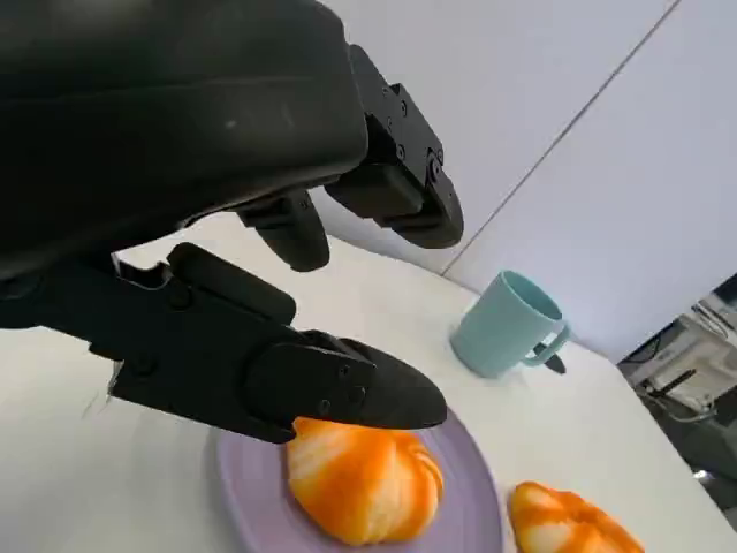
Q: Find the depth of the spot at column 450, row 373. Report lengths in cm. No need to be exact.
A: 45 cm.
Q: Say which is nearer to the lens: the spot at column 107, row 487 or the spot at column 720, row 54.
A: The spot at column 107, row 487.
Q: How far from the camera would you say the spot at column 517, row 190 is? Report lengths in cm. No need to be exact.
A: 53 cm.
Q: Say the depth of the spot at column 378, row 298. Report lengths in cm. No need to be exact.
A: 49 cm.
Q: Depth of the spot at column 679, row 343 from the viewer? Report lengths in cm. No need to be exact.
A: 138 cm.
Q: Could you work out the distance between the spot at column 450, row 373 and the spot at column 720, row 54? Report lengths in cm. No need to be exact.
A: 40 cm.
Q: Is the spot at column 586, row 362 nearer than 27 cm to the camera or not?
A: No.
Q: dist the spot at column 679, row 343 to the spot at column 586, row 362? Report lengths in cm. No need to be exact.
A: 95 cm.
